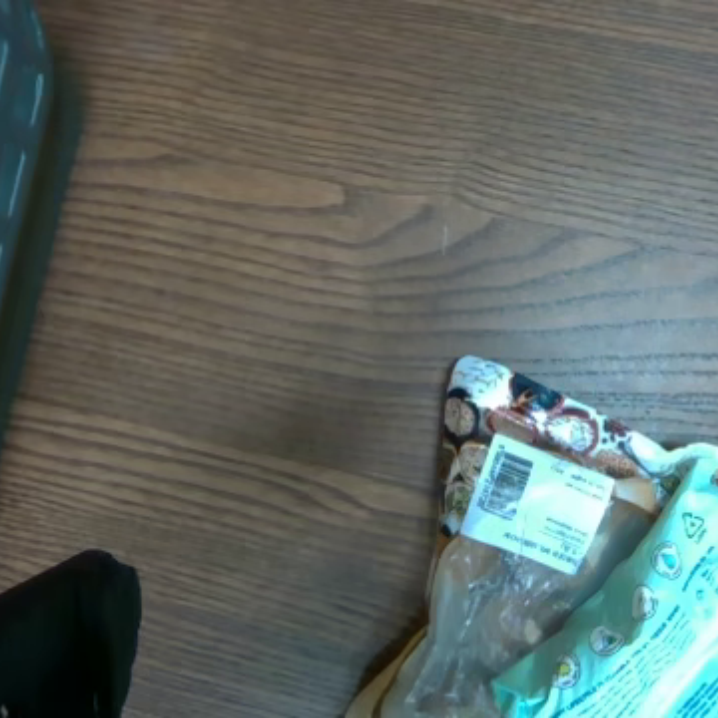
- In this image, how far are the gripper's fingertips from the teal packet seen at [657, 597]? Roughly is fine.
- 16 centimetres
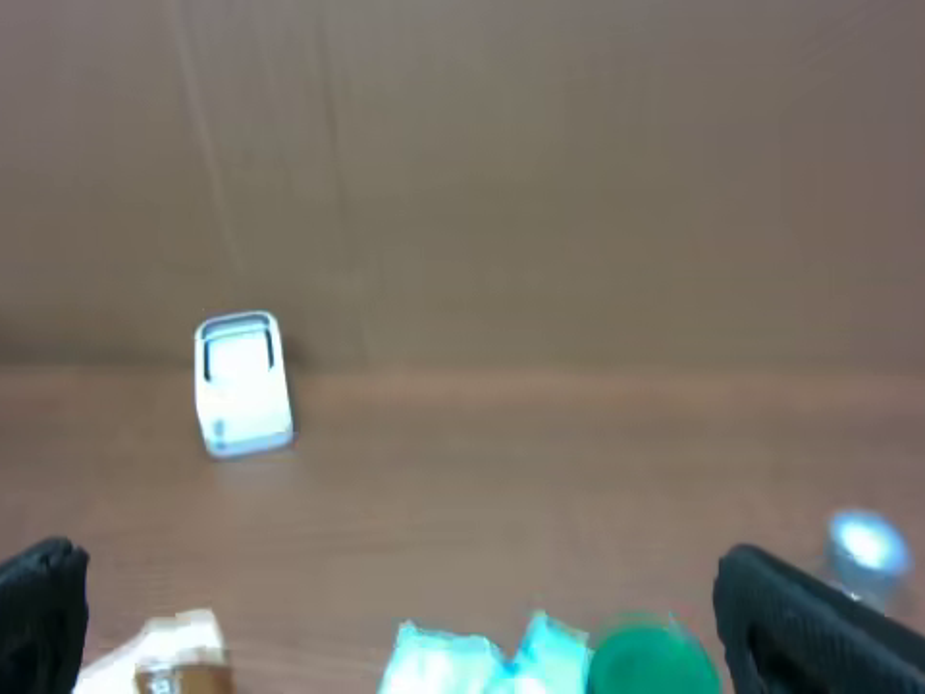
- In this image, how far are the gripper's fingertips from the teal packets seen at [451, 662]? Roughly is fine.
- 34 centimetres
